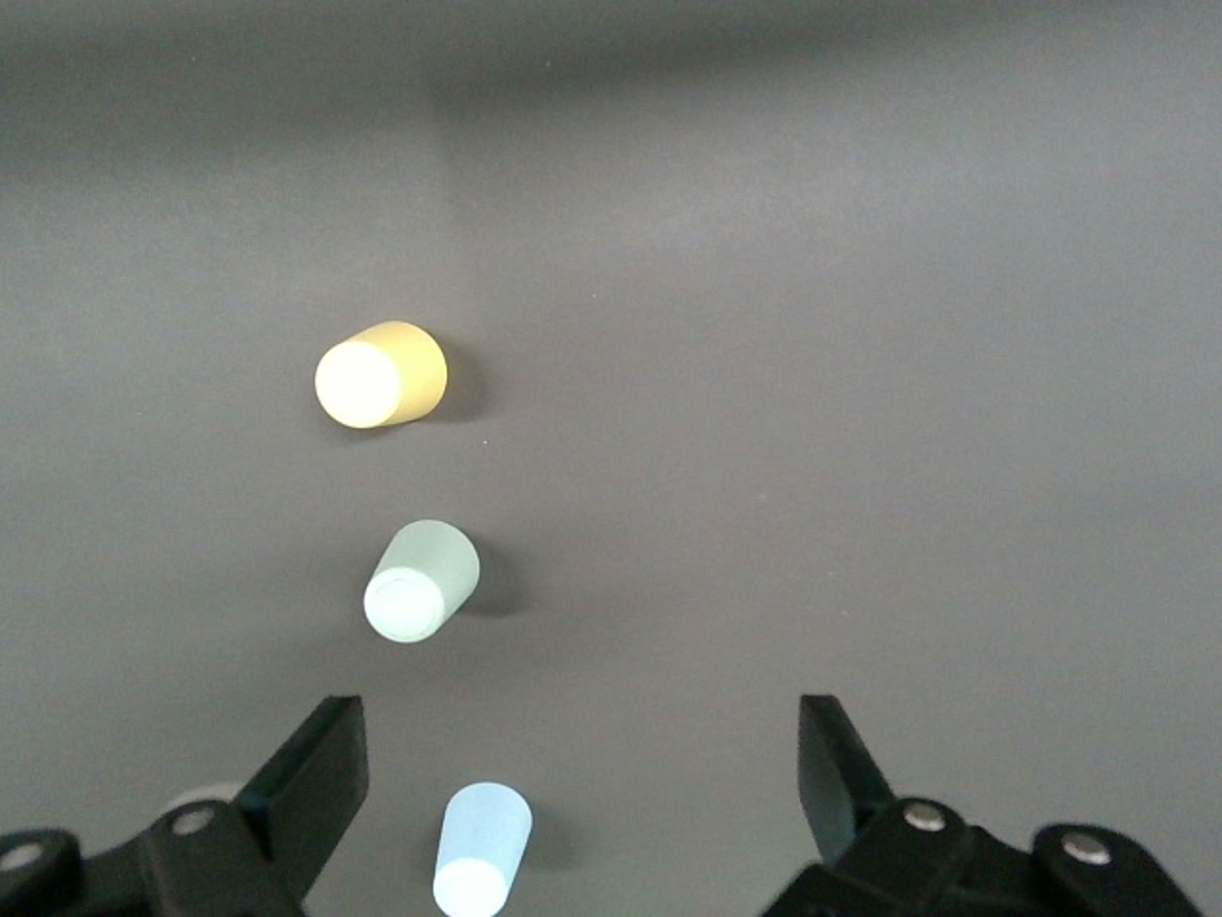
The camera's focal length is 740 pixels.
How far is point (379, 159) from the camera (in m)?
0.530
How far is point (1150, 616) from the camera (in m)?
0.613
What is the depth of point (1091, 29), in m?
0.517
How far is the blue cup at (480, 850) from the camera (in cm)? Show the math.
Actual size ≈ 6.7 cm
Opposite edges: (440, 843), (522, 859)
Size in pixels = √((522 − 440)² + (859 − 843)²) = 84 px
Distance from the camera = focal length × actual size / size in pixels = 740 × 6.7 / 84 = 59.0 cm
